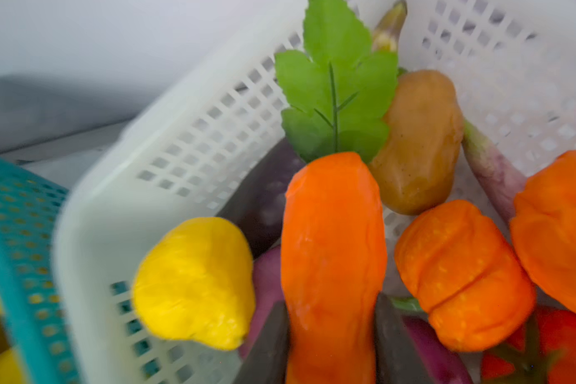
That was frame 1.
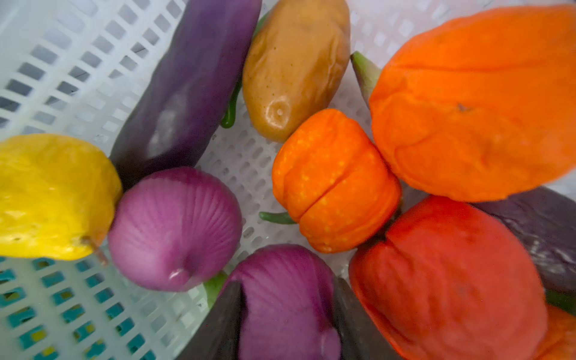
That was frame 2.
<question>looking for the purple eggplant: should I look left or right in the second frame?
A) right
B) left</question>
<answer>B) left</answer>
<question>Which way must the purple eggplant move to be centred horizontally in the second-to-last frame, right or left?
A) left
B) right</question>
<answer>A) left</answer>
